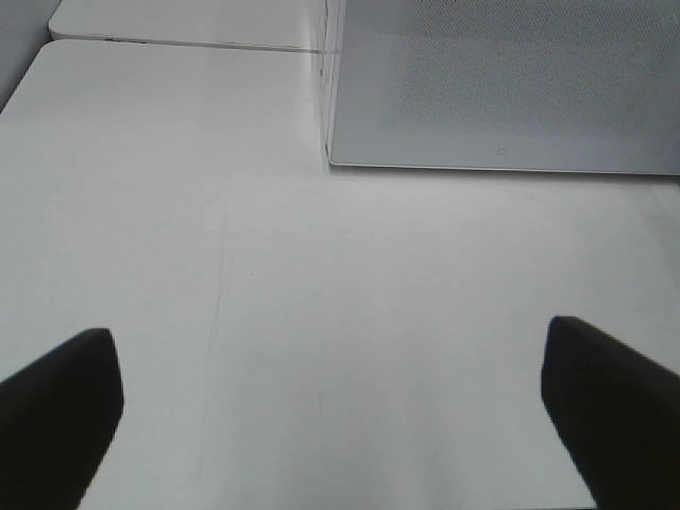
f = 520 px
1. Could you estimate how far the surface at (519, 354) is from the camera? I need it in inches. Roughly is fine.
Somewhere near 16 in.
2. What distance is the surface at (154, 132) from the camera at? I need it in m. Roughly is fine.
The camera is 0.57 m from the surface at (154, 132).
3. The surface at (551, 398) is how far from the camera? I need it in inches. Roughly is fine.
I'd estimate 5 in.
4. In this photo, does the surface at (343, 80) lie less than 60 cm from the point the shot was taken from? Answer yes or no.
yes
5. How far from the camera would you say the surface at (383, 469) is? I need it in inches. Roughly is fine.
Its depth is about 14 in.
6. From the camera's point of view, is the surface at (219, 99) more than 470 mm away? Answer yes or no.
yes
